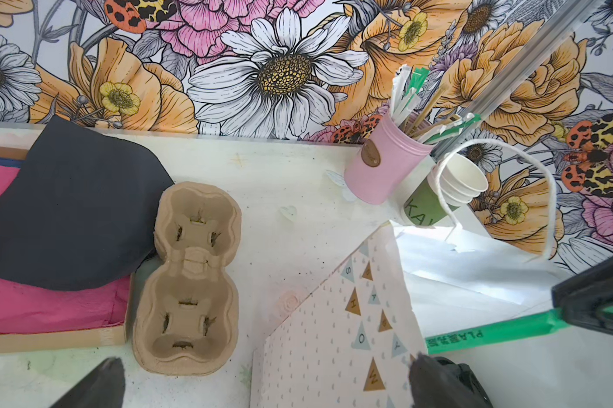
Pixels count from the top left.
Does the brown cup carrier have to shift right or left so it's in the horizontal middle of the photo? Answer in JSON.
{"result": "right"}
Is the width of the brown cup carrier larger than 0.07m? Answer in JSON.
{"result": true}
